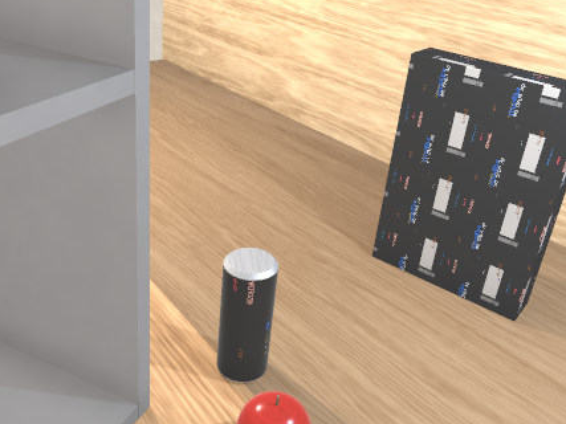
Estimate how far from the lens the can @ [245, 313] is. (Unit: m) Digits only.
0.575
Give the depth of the point at [558, 251] relative to the camera. (Unit: m) Digits only.
0.928
How far does the camera sit from the box @ [480, 175]? (Unit: m) Digits only.
0.722
Please tell me the depth of the point at [170, 4] as seen from the camera. (Unit: m) Digits only.
1.569
Could you tell me how far apart the can @ [245, 313] and the box @ [480, 175] really are? (Unit: m) Digits only.
0.337
How far does the point at [93, 62] lie from the point of view of this shot? (Unit: m) Digits only.
0.415
please estimate depth for the point at [196, 15]
(Unit: m) Digits only.
1.494
Please compute the straight-line distance between the point at [196, 15] and the point at [467, 290]. (Unit: m) Digits only.
1.030
